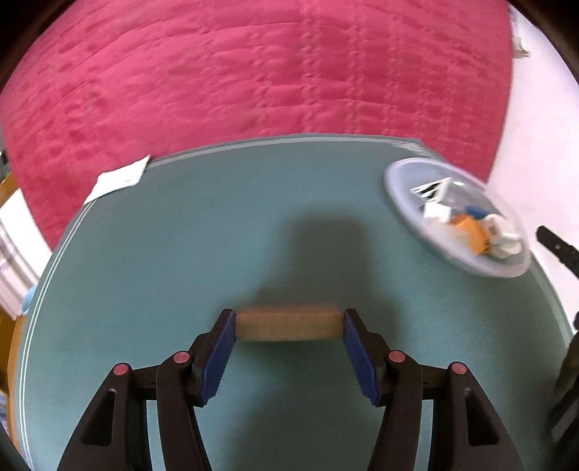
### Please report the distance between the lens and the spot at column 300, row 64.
12.7 in

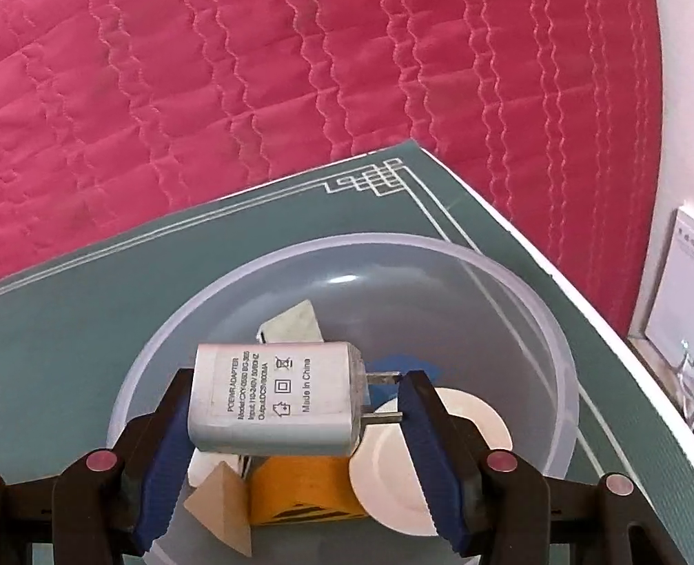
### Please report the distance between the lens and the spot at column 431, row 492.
3.3 in

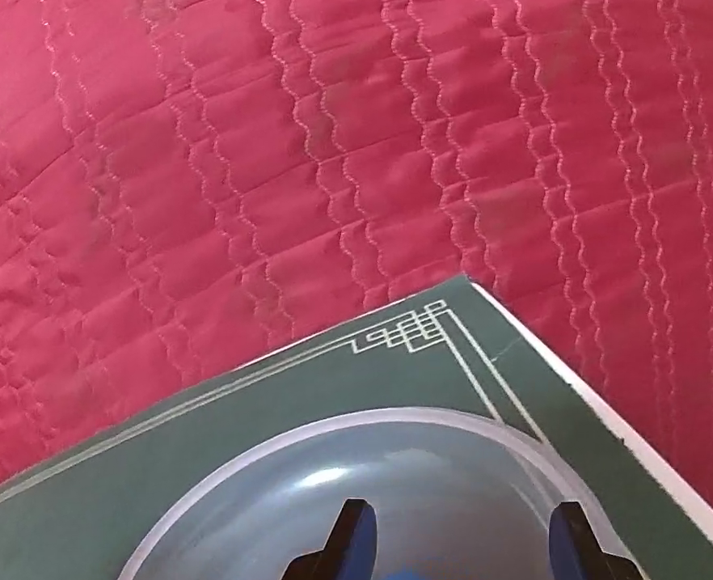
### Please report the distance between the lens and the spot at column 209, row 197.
17.0 in

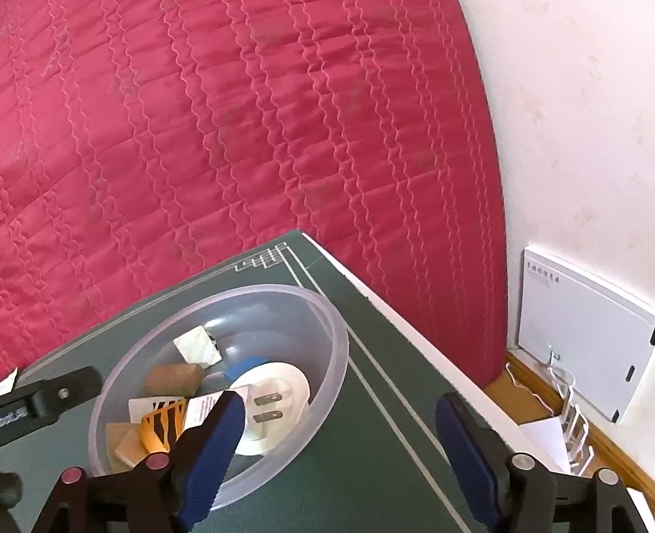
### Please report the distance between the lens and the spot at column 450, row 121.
22.6 in

